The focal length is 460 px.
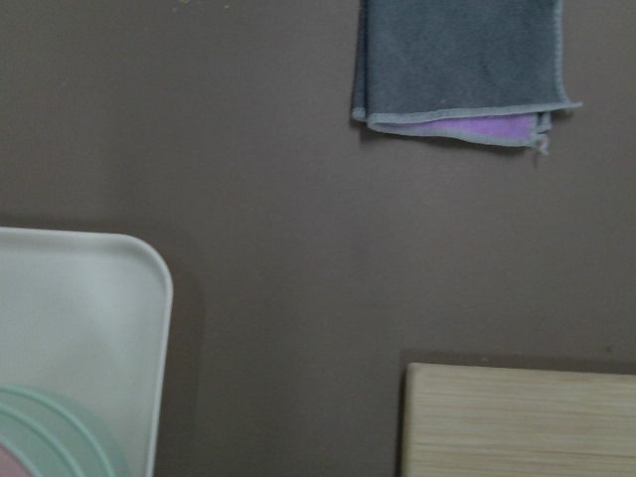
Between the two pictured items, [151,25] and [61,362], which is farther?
[151,25]

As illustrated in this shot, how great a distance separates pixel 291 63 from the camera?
301 mm

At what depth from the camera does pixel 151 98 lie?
29.4 centimetres

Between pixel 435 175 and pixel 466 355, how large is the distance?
0.113 metres

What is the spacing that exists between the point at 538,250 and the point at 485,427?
112mm

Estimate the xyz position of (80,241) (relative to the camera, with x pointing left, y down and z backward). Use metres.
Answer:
(0.144, 0.003, -0.278)

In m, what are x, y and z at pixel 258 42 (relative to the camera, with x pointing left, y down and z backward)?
(0.040, -0.128, -0.302)

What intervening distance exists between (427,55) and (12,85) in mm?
270

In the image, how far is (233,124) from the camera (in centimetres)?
29.3

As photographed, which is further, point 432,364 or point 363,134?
point 363,134

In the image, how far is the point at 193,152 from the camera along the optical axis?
0.290 meters

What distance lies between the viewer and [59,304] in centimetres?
27.5

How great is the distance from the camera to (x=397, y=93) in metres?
0.294

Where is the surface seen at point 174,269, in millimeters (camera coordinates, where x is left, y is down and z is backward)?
(88, 20, -281)

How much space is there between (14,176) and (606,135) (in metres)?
0.378

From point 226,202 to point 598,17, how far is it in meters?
0.279

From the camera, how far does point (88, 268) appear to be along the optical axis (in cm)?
27.8

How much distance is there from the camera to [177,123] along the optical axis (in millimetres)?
293

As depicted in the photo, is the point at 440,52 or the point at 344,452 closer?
the point at 344,452

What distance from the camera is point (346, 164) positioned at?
0.959 feet

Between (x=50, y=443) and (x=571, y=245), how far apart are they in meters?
0.309
